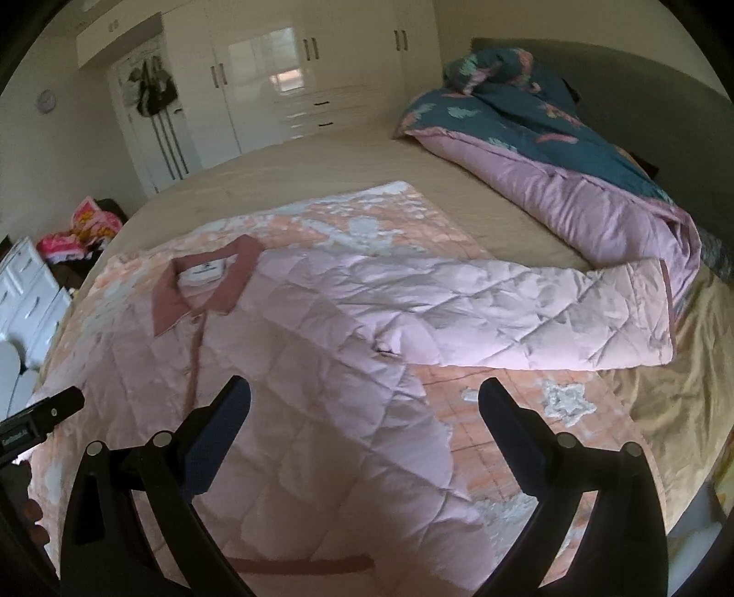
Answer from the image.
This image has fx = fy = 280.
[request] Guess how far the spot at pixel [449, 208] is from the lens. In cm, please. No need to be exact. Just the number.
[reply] 55
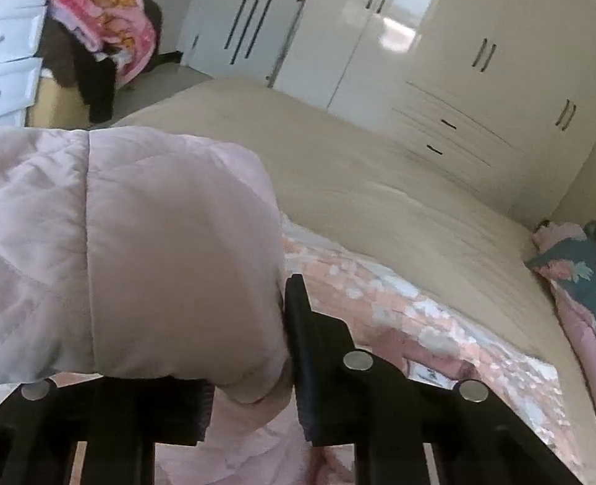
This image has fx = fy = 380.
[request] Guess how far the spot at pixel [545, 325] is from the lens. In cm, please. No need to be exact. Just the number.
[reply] 96
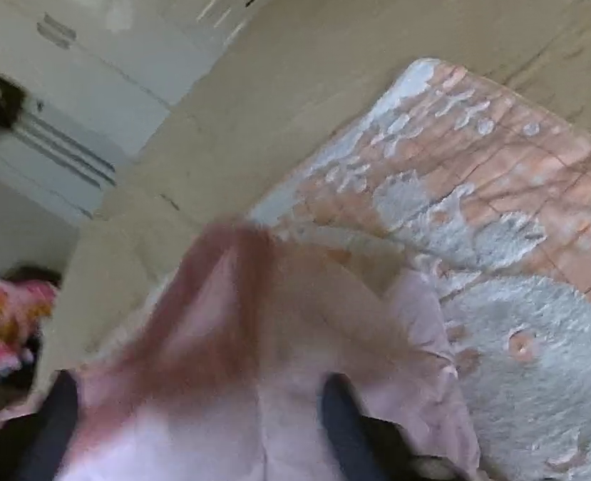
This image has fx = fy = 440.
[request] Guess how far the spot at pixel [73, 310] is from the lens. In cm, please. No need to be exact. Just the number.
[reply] 110
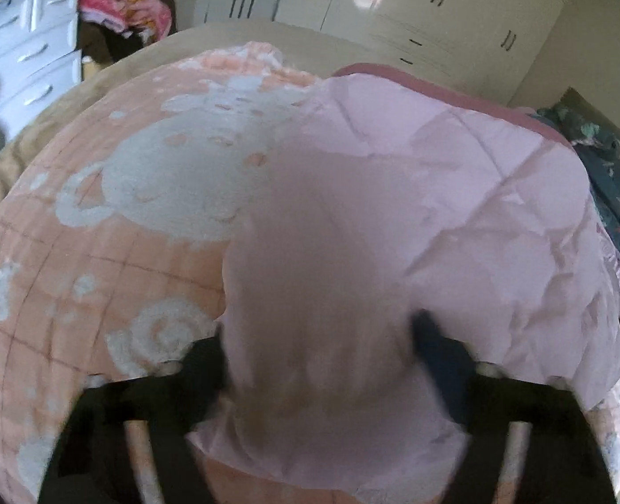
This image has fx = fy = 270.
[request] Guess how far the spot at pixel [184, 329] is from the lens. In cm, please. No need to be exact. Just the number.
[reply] 15
